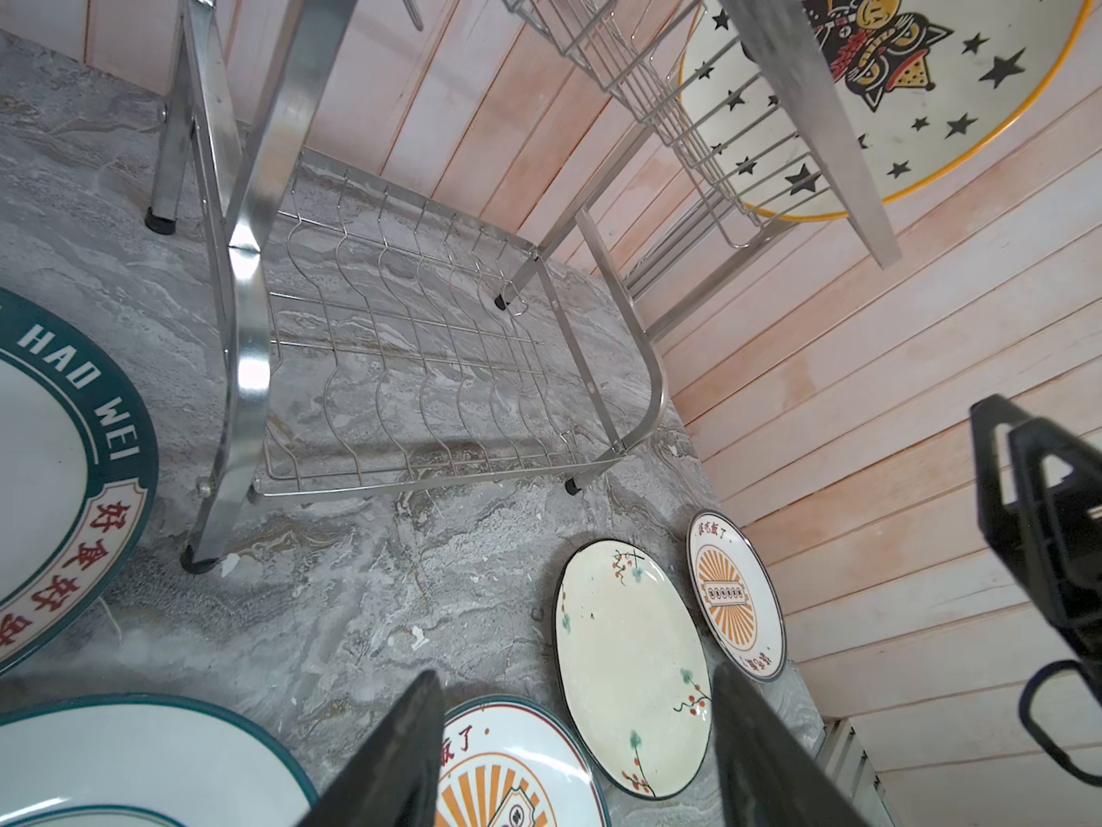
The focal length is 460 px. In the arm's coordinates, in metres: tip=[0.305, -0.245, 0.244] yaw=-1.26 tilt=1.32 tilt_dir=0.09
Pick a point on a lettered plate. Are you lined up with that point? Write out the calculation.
Lettered plate: at (42, 435)
Where the gripper would land if lowered straight down: (279, 803)
Error right in the picture ≈ -0.160 m
Error up in the picture ≈ 0.124 m
Picture right, in the arm's axes = (cos(yaw), sin(yaw)) = (cos(-1.26), sin(-1.26)) = (0.306, -0.952)
Picture up, in the arm's axes = (-sin(yaw), cos(yaw)) = (0.952, 0.306)
Move = error right × picture right + error up × picture up = -0.160 × (0.306, -0.952) + 0.124 × (0.952, 0.306) = (0.069, 0.190) m
Goal = tip + move = (0.305, -0.245) + (0.069, 0.190) = (0.374, -0.055) m
Distance to move = √(0.069² + 0.190²) = 0.202 m
Lined up (within 0.02 m)? 0.202 ≥ 0.02, so no
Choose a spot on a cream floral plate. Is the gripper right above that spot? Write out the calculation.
Cream floral plate: at (634, 676)
Where the gripper would land if lowered straight down: (279, 803)
Error right in the picture ≈ 0.258 m
Error up in the picture ≈ 0.105 m
Picture right, in the arm's axes = (cos(yaw), sin(yaw)) = (cos(-1.26), sin(-1.26)) = (0.306, -0.952)
Picture up, in the arm's axes = (-sin(yaw), cos(yaw)) = (0.952, 0.306)
Move = error right × picture right + error up × picture up = 0.258 × (0.306, -0.952) + 0.105 × (0.952, 0.306) = (0.179, -0.213) m
Goal = tip + move = (0.305, -0.245) + (0.179, -0.213) = (0.484, -0.458) m
Distance to move = √(0.179² + (-0.213)²) = 0.278 m
Lined up (within 0.02 m)? 0.278 ≥ 0.02, so no
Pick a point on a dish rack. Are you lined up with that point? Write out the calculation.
Dish rack: at (405, 380)
Where the gripper would land if lowered straight down: (279, 803)
Error right in the picture ≈ -0.011 m, ignoring height (the point only appears right of the landing spot because of the viewpoint)
Error up in the picture ≈ 0.269 m
Picture right, in the arm's axes = (cos(yaw), sin(yaw)) = (cos(-1.26), sin(-1.26)) = (0.306, -0.952)
Picture up, in the arm's axes = (-sin(yaw), cos(yaw)) = (0.952, 0.306)
Move = error right × picture right + error up × picture up = -0.011 × (0.306, -0.952) + 0.269 × (0.952, 0.306) = (0.253, 0.093) m
Goal = tip + move = (0.305, -0.245) + (0.253, 0.093) = (0.558, -0.152) m
Distance to move = √(0.253² + 0.093²) = 0.270 m
Lined up (within 0.02 m)? 0.270 ≥ 0.02, so no
